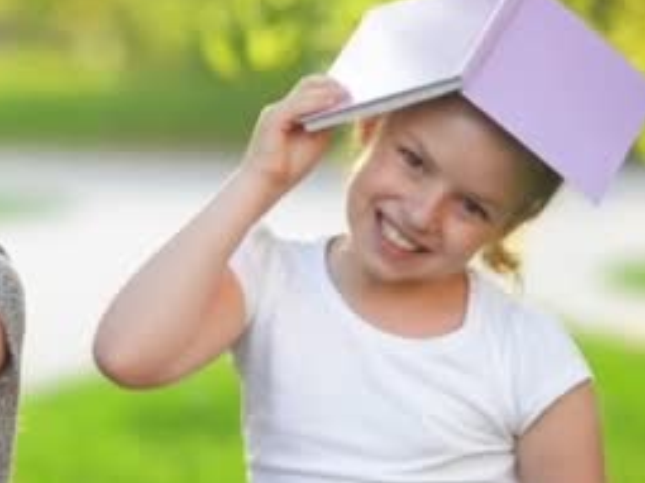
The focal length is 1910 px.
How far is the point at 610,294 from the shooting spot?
516 inches

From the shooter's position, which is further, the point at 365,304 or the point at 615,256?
the point at 615,256

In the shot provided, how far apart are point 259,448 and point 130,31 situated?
41824 mm

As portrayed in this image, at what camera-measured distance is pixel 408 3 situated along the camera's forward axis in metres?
2.70

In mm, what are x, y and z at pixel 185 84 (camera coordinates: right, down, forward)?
(-2644, -3038, 37081)

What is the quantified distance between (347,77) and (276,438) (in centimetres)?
53

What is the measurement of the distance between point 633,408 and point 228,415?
1.81 metres

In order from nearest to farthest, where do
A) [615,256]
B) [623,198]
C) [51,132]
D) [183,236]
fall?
[183,236]
[615,256]
[623,198]
[51,132]

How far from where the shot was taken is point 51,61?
46.8 metres

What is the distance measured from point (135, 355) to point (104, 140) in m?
31.8

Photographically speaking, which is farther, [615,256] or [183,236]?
[615,256]

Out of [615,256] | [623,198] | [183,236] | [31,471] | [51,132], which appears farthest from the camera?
[51,132]

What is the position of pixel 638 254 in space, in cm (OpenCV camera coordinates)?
(263, 11, 1623)

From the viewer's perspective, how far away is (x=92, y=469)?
6969mm

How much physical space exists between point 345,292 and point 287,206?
16572 mm

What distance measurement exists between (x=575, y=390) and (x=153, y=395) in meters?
6.06

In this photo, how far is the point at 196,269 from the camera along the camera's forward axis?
8.33 feet

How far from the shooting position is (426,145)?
2619 millimetres

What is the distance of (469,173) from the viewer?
8.58ft

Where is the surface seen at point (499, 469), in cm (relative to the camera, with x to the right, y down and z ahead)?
(25, 32, 274)

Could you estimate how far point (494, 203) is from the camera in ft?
8.69

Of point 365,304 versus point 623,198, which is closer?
point 365,304

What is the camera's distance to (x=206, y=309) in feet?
8.49
